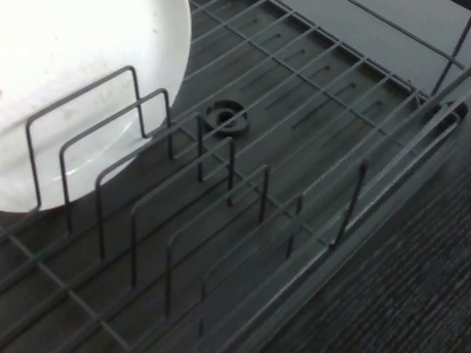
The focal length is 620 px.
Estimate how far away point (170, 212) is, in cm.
47.8
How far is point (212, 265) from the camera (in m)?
0.447
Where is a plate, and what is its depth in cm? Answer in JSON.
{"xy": [57, 20], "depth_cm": 40.0}
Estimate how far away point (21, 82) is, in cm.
39.4
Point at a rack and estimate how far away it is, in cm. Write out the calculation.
Position in the image: (117, 305)
Endpoints: (107, 76), (319, 288)
Size in pixels = √((319 - 107)² + (288 - 76)²) = 300 px
Real size ≈ 21.6 cm
Depth = focal length × real size / size in pixels = 620 × 21.6 / 300 = 44.6 cm
